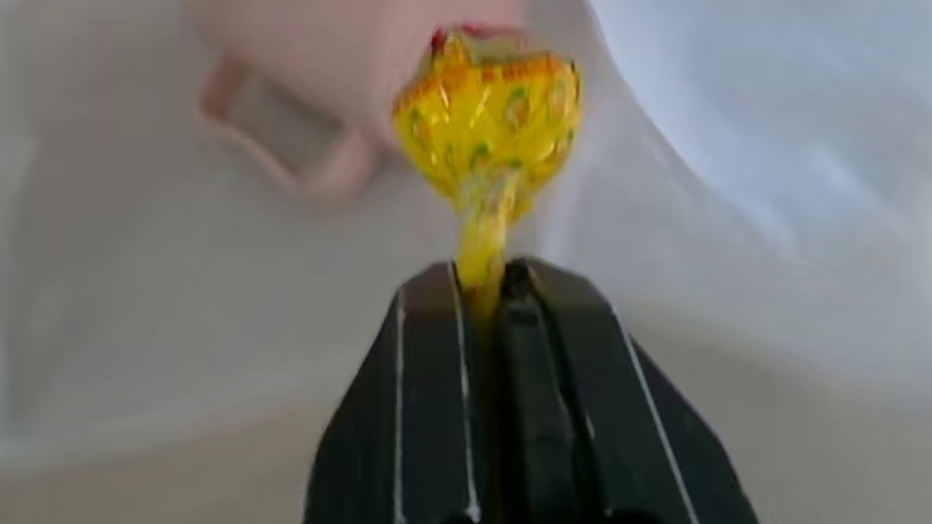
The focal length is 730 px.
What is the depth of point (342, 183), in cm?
22.6
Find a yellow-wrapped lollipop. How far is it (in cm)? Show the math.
Pixel: (488, 117)
Endpoints: (397, 129), (534, 194)
Span in pixels = sqrt((534 - 397)^2 + (194 - 129)^2) = 152 px
True span: about 2.1 cm
Distance = focal length * true span / span in pixels = 730 * 2.1 / 152 = 10.1 cm
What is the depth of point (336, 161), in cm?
22.4
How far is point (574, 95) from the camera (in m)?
0.103
